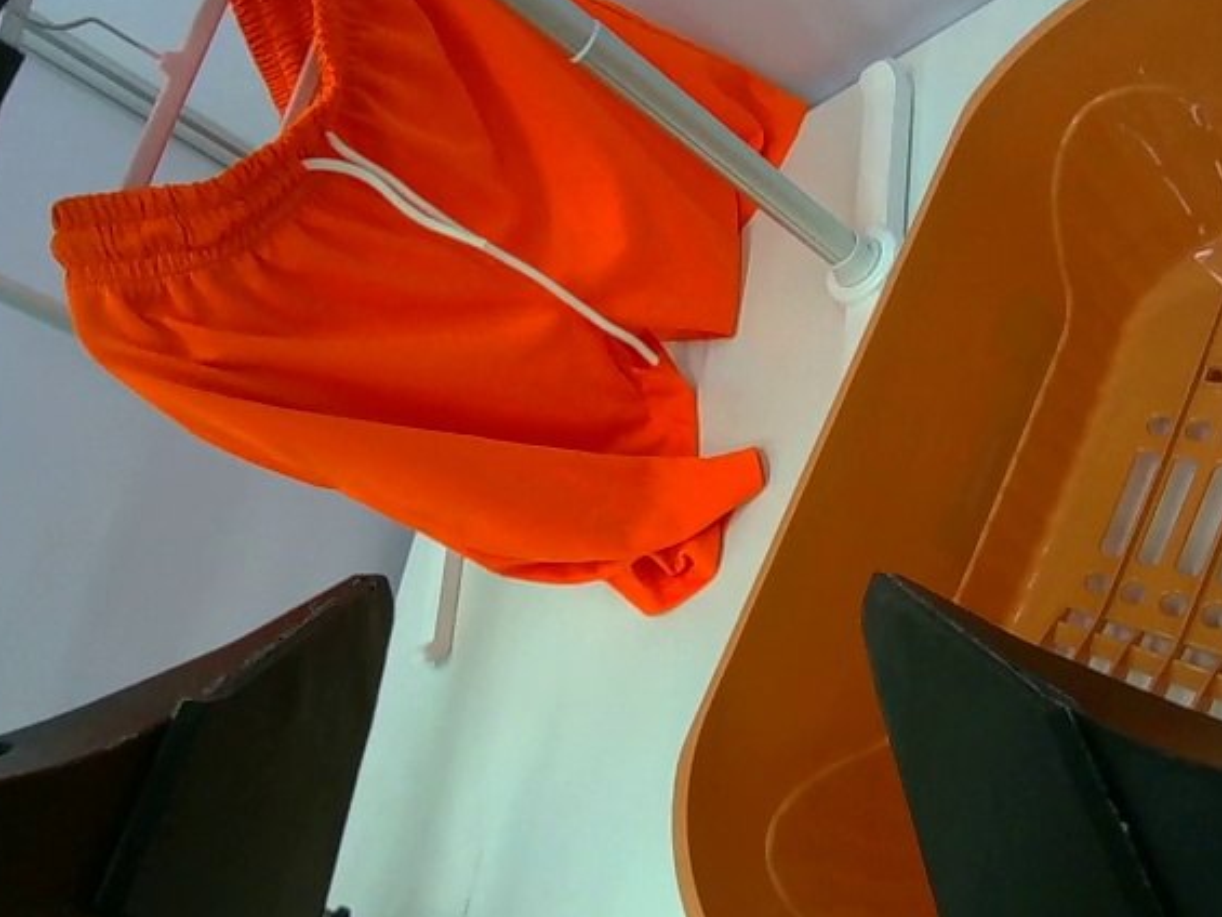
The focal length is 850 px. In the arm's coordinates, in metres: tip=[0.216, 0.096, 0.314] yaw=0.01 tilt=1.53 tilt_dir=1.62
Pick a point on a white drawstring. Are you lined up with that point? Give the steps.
White drawstring: pixel (353, 165)
Spot straight below the gripper: (1218, 853)
Gap right in the image ≈ -0.211 m
Gap up in the image ≈ 0.356 m
Image right, in the arm's axes = (cos(yaw), sin(yaw)) = (cos(0.01), sin(0.01)) = (1.000, 0.010)
Image up, in the arm's axes = (-sin(yaw), cos(yaw)) = (-0.010, 1.000)
Move = gap right * image right + gap up * image up = -0.211 * (1.000, 0.010) + 0.356 * (-0.010, 1.000) = (-0.215, 0.354) m
Target = tip + move = (0.216, 0.096) + (-0.215, 0.354) = (0.001, 0.450) m
Distance to move = sqrt((-0.215)^2 + 0.354^2) = 0.414 m
Lined up (within 0.02 m)? 0.414 >= 0.02, so no
